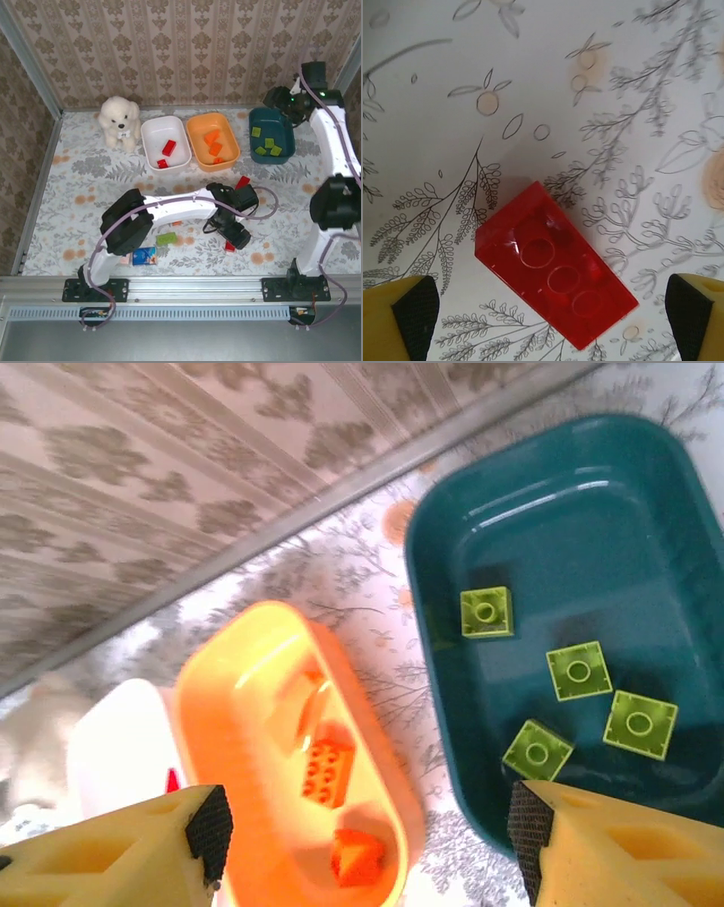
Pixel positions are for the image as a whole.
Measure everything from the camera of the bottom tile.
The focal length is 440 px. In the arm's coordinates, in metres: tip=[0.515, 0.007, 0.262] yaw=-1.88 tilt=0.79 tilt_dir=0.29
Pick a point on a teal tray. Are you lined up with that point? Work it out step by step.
Teal tray: pixel (447, 703)
Where the gripper would land if it went straight down: (539, 745)
Gap right in the image ≈ -0.048 m
Gap up in the image ≈ 0.028 m
Image right, in the arm's axes = (cos(yaw), sin(yaw)) = (cos(-1.88), sin(-1.88)) = (-0.304, -0.953)
Image up, in the arm's axes = (-sin(yaw), cos(yaw)) = (0.953, -0.304)
Move = gap right × image right + gap up × image up = -0.048 × (-0.304, -0.953) + 0.028 × (0.953, -0.304) = (0.041, 0.037) m
Target = tip + move = (0.515, 0.007) + (0.041, 0.037) = (0.556, 0.044) m
Length of the move = √(0.041² + 0.037²) = 0.055 m
Lined up (within 0.02 m)? 0.055 ≥ 0.02, so no
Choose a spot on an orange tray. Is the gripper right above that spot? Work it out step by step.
Orange tray: pixel (390, 771)
Where the gripper would land if it went straight down: (539, 745)
Gap right in the image ≈ -0.100 m
Gap up in the image ≈ -0.018 m
Image right, in the arm's axes = (cos(yaw), sin(yaw)) = (cos(-1.88), sin(-1.88)) = (-0.304, -0.953)
Image up, in the arm's axes = (-sin(yaw), cos(yaw)) = (0.953, -0.304)
Move = gap right × image right + gap up × image up = -0.100 × (-0.304, -0.953) + (-0.018) × (0.953, -0.304) = (0.013, 0.101) m
Target = tip + move = (0.515, 0.007) + (0.013, 0.101) = (0.528, 0.108) m
Length of the move = √(0.013² + 0.101²) = 0.102 m
Lined up (within 0.02 m)? 0.102 ≥ 0.02, so no
